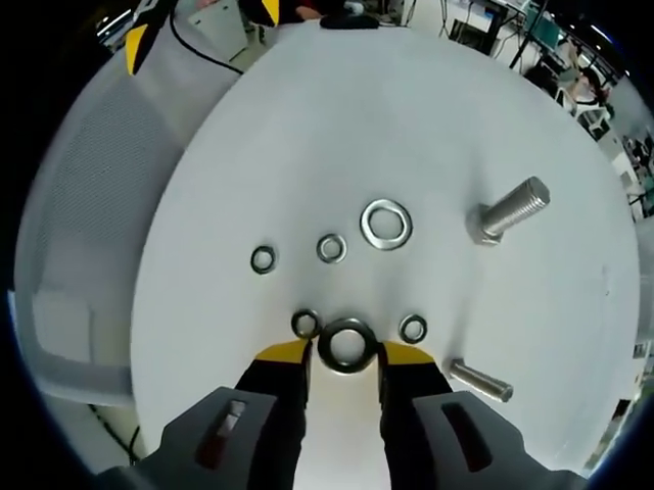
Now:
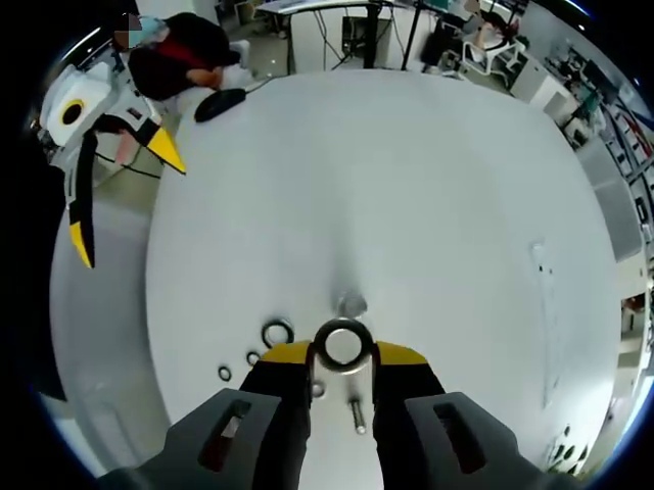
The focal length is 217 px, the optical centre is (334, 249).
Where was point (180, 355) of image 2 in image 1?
[196, 210]
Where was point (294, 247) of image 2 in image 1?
[425, 133]
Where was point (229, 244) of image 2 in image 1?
[342, 103]
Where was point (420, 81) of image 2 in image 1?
[531, 88]
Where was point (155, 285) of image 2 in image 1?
[212, 125]
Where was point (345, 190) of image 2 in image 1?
[479, 117]
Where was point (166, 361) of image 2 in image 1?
[168, 217]
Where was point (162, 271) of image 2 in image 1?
[231, 112]
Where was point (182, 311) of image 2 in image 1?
[235, 153]
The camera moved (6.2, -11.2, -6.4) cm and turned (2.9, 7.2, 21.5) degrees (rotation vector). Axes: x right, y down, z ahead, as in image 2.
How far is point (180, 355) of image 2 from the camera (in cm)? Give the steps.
In image 1: (196, 210)
Lens distortion: too large to triangulate
Estimated depth ~ 19.7 cm
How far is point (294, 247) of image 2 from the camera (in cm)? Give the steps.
In image 1: (425, 133)
Lens distortion: too large to triangulate
Estimated depth ~ 23.7 cm
